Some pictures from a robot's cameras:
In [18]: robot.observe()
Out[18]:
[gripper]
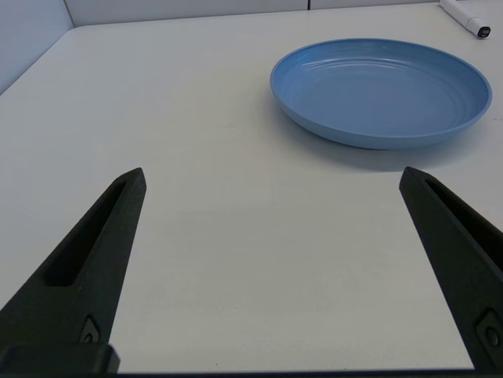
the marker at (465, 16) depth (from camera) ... 18.8 inches
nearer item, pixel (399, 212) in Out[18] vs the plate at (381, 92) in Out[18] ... pixel (399, 212) in Out[18]
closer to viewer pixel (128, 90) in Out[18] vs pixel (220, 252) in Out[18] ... pixel (220, 252) in Out[18]
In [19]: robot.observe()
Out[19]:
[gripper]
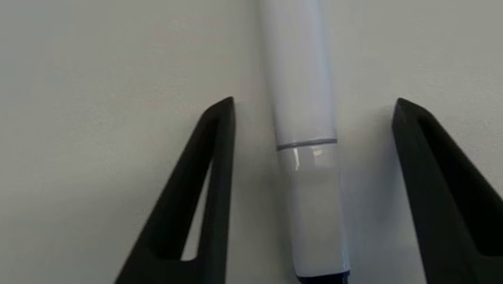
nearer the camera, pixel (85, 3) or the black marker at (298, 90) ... the black marker at (298, 90)
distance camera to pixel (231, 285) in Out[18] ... 8.1 inches
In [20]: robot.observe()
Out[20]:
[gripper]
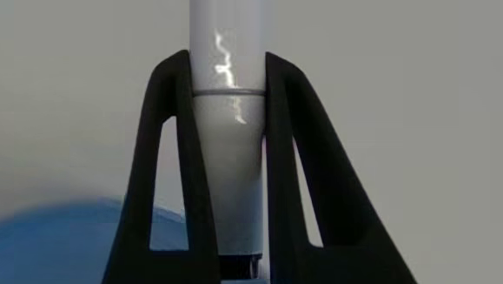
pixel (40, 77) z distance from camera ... 10.5 inches
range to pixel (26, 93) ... 10.4 inches
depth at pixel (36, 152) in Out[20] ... 10.3 inches
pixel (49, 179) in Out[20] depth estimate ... 10.2 inches
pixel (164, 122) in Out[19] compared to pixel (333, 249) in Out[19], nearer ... pixel (333, 249) in Out[19]
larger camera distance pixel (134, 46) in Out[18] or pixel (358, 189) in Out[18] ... pixel (134, 46) in Out[18]
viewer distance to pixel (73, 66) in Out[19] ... 5.6 inches
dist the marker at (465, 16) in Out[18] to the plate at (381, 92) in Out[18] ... 10.1 inches
